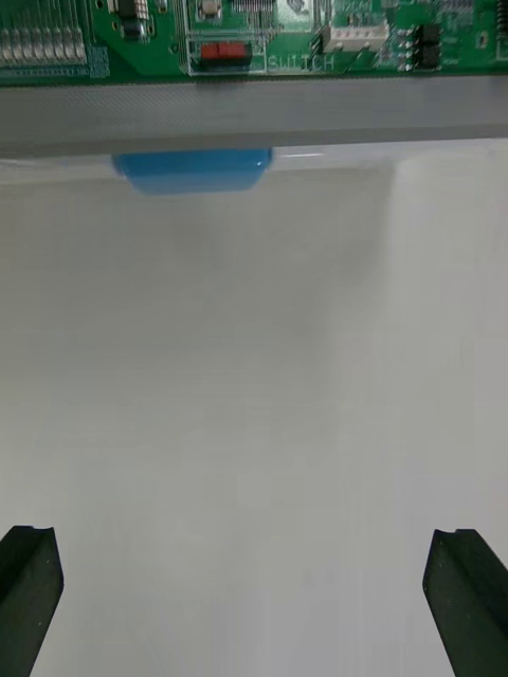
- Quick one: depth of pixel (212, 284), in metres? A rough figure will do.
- 0.24 metres
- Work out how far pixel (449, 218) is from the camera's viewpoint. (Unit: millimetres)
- 247 millimetres
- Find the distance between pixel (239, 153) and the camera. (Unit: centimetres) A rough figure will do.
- 13 centimetres
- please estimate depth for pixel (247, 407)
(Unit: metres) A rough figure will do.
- 0.26 metres
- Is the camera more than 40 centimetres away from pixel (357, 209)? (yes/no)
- no
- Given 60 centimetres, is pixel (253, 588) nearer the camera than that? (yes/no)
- yes
